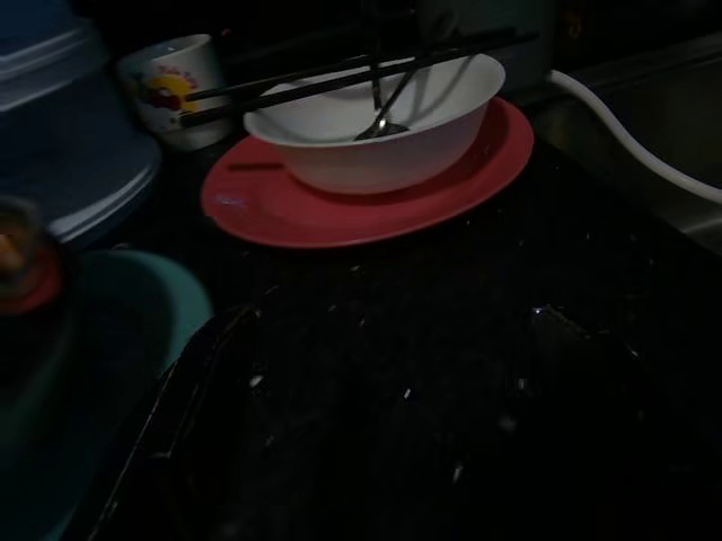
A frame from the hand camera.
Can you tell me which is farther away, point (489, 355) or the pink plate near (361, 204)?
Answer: pink plate near (361, 204)
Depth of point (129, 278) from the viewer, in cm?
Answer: 24.6
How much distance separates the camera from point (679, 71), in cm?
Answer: 43.6
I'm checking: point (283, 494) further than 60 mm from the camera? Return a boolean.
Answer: True
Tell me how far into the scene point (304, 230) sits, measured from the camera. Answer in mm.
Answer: 261
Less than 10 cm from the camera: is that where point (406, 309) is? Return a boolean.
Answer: False
